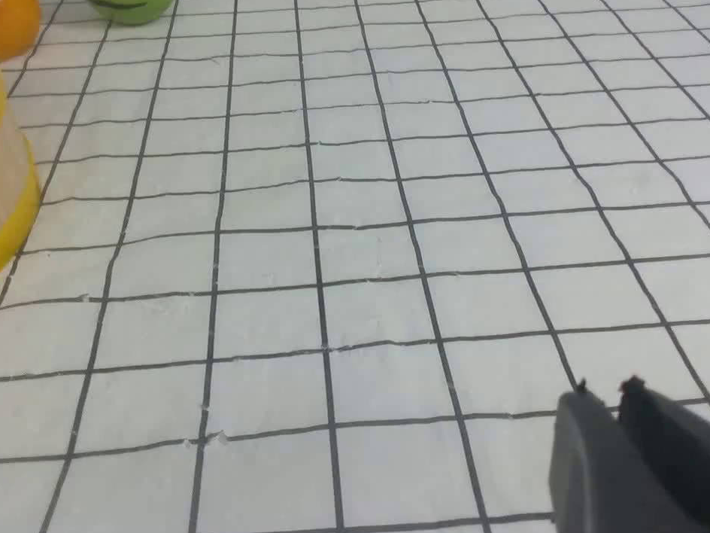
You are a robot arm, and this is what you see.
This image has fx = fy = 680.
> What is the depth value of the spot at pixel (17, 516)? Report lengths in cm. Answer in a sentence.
Seen from the camera, the spot at pixel (17, 516) lies at a depth of 22.9 cm.
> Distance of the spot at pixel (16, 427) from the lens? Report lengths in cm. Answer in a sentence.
The distance between the camera and the spot at pixel (16, 427) comes out to 25.6 cm.
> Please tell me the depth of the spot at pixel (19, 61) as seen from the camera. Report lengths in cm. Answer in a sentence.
Measured from the camera, the spot at pixel (19, 61) is 48.6 cm away.
